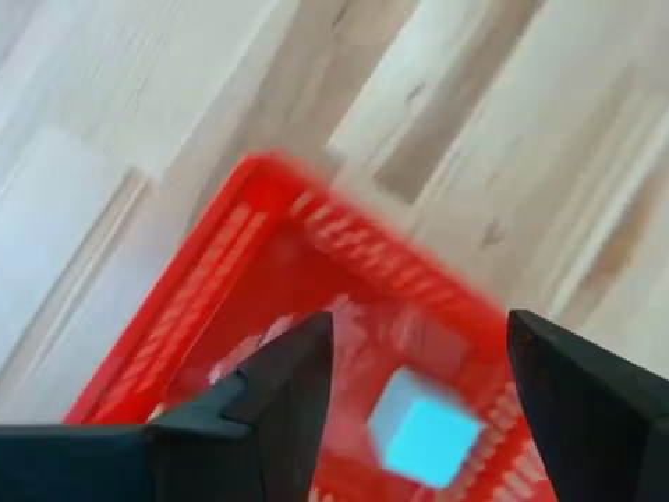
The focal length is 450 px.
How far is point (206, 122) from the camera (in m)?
0.172
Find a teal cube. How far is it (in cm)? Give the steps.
Position in the image: (424, 431)
Opposite edges: (375, 406), (464, 458)
Apparent size = √((464 − 375)² + (458 − 406)²) = 103 px
Real size ≈ 4.1 cm
Depth = focal length × real size / apparent size = 450 × 4.1 / 103 = 17.9 cm
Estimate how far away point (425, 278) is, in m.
0.151
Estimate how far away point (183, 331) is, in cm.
15.6
